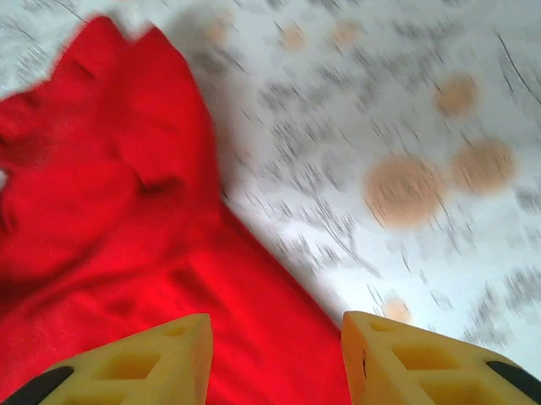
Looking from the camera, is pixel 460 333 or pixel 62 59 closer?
pixel 460 333

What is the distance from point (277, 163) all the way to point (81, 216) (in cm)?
11.9

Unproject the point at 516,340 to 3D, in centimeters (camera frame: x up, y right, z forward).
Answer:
(-7.0, 12.4, 16.5)

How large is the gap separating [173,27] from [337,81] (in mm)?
107

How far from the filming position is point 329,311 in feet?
0.61

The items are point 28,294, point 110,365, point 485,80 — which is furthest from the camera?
point 28,294

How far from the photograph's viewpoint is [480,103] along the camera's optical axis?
0.543 ft

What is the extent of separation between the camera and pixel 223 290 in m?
0.17

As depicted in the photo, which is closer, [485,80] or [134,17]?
[485,80]

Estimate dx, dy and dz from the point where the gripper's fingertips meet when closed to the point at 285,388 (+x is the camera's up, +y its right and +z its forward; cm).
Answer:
(-6.4, 0.5, 8.1)

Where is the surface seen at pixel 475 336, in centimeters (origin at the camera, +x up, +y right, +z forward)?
(-7.0, 10.5, 16.9)

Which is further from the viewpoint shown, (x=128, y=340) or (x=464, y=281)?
(x=464, y=281)

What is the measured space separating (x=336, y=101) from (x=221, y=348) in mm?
148

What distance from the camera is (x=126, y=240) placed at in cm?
16.9

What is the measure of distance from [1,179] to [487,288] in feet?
0.94

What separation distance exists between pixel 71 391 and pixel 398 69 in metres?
0.19

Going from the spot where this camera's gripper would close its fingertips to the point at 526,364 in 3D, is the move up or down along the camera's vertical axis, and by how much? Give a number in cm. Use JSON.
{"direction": "down", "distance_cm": 4.7}

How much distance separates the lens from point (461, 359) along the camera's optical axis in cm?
6.4

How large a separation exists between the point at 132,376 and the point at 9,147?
7.72 inches

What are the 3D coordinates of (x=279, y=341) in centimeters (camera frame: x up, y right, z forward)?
(-7.3, 0.3, 17.3)

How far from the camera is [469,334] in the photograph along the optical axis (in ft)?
0.56

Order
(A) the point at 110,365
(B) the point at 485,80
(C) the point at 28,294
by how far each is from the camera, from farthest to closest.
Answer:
1. (C) the point at 28,294
2. (B) the point at 485,80
3. (A) the point at 110,365

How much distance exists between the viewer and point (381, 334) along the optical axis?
0.246 feet

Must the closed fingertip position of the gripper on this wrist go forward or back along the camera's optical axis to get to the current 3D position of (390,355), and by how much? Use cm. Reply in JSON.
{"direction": "back", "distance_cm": 2.7}

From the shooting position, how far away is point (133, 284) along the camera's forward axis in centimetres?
17.9

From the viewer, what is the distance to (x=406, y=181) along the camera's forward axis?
17.4 centimetres

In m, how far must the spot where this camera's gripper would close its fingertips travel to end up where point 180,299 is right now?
0.10
